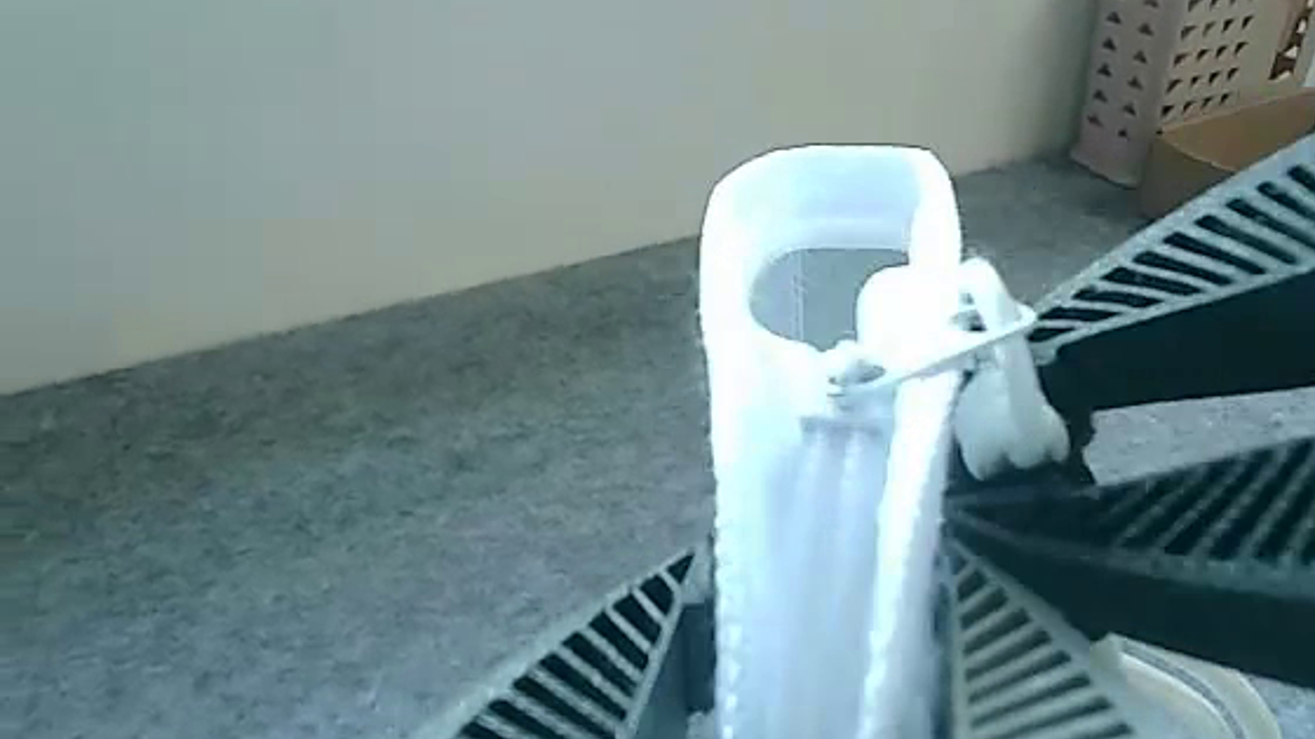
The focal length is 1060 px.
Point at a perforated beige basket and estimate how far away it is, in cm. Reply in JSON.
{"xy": [1212, 8], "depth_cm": 68.4}
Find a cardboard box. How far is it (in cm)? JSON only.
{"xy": [1198, 153], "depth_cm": 70.9}
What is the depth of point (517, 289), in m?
0.585
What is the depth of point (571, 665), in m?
0.111
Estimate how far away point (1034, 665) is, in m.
0.102
